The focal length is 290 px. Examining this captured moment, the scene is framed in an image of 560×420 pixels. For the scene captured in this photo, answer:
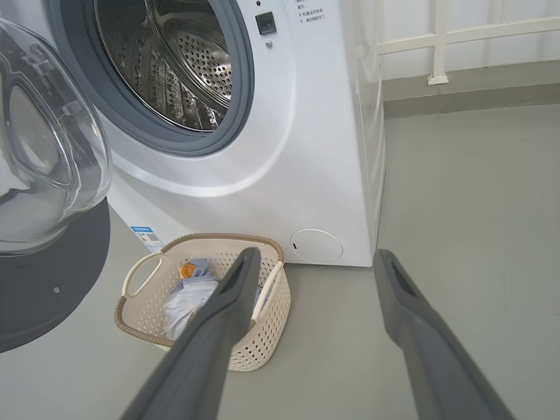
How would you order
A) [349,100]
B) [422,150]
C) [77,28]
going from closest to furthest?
[349,100] < [77,28] < [422,150]

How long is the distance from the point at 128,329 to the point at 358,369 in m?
0.364

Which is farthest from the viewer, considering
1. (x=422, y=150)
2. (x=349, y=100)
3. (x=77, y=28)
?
(x=422, y=150)

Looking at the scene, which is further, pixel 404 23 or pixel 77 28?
pixel 404 23

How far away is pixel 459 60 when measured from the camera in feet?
3.326

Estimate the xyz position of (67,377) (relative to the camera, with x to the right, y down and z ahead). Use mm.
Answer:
(-418, 330, 586)

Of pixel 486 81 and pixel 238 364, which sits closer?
pixel 238 364

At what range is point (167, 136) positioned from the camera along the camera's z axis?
0.518 m

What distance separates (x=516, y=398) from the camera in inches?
13.14

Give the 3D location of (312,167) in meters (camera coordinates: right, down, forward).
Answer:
(0.051, -0.065, 0.435)

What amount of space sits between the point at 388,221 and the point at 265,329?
369mm

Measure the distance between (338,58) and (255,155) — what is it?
0.201 m

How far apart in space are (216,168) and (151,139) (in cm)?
12.2

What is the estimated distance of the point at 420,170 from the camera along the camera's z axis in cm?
75.0

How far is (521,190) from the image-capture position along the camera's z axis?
58.9 cm

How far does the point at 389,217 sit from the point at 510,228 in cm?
23.9

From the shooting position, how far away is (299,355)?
47.7cm

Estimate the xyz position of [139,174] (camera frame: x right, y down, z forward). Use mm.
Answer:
(-271, -69, 583)

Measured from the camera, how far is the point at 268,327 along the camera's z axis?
0.458 metres

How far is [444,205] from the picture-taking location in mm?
631

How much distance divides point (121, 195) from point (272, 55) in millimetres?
469

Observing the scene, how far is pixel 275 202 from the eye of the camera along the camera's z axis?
509 millimetres
